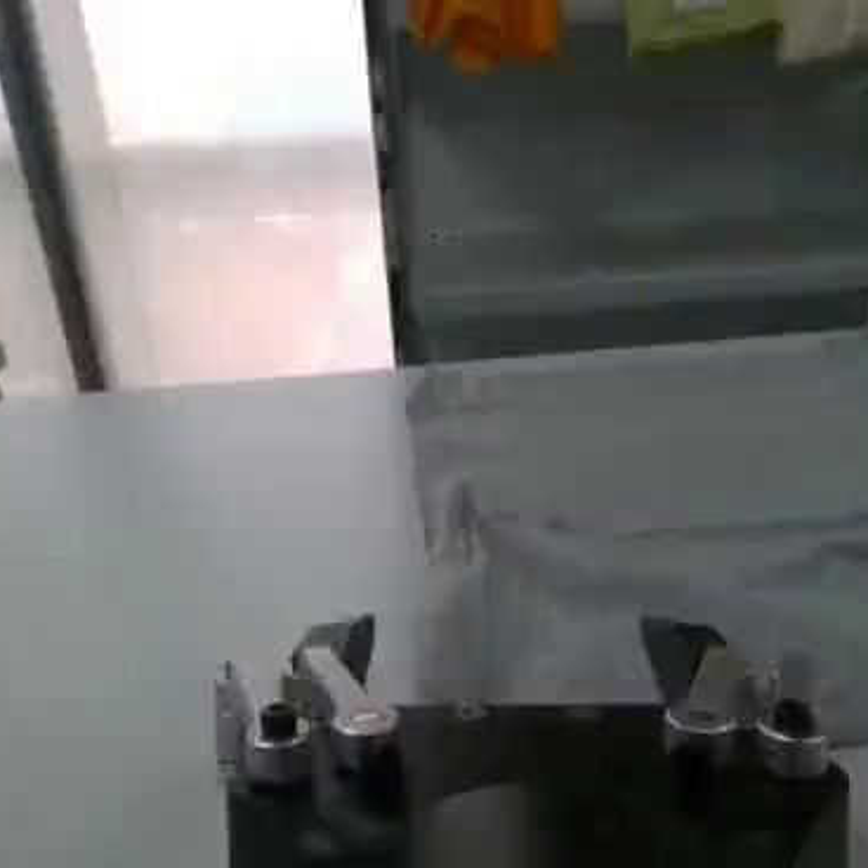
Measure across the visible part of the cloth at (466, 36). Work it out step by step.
Real size ~ 17.6 cm
Edges: (416, 36), (560, 36)
Size in the image = 560 - 416 = 144 px
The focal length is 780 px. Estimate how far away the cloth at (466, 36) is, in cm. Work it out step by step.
Distance from the camera = focal length * real size / size in the image = 780 * 17.6 / 144 = 95.3 cm
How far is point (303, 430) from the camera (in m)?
0.451
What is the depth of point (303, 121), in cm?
150.8
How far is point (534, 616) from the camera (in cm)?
27.2
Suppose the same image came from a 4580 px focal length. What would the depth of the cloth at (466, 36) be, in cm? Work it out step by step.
Distance from the camera = focal length * real size / size in the image = 4580 * 17.6 / 144 = 559.8 cm
